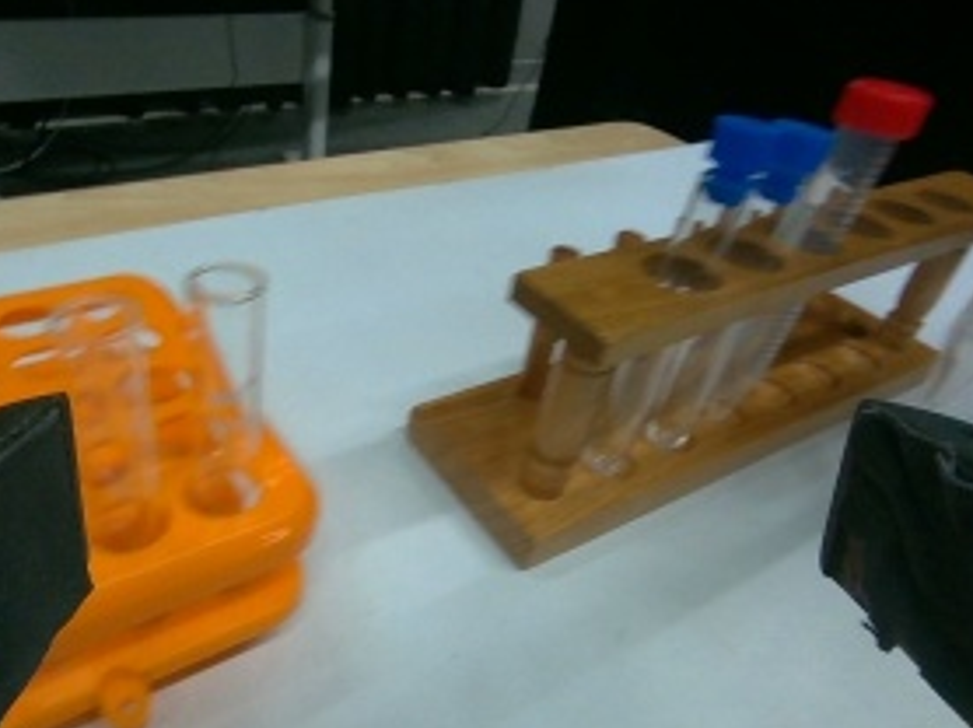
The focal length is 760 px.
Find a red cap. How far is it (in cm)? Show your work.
Location: (883, 106)
Opposite edges: (842, 97), (923, 119)
Span in pixels = sqrt((923 - 842)^2 + (119 - 97)^2) = 84 px
Actual span: about 2.2 cm
Depth = focal length * actual span / span in pixels = 760 * 2.2 / 84 = 19.9 cm
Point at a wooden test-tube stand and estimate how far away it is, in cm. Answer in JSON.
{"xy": [502, 432], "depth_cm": 25.8}
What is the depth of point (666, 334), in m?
0.193
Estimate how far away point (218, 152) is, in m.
1.985
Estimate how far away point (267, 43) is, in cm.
170.7
